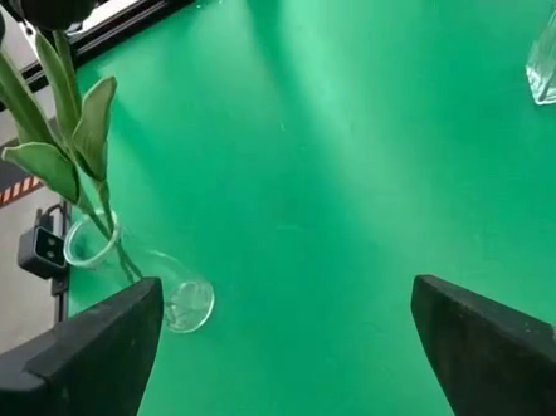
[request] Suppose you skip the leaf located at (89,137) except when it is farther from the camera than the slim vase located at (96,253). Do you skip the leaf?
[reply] yes
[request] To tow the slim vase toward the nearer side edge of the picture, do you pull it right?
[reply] no
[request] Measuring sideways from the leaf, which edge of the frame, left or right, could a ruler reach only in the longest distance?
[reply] right
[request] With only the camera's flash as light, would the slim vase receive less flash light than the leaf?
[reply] yes
